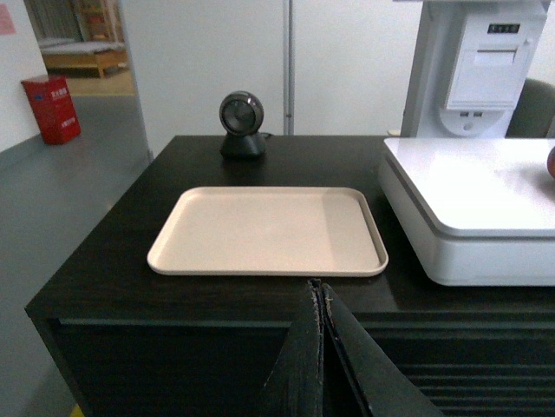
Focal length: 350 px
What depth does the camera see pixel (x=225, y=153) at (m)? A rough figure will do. 0.76 meters
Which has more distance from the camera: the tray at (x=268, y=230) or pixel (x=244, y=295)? the tray at (x=268, y=230)
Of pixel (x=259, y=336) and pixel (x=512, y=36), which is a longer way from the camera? pixel (x=512, y=36)
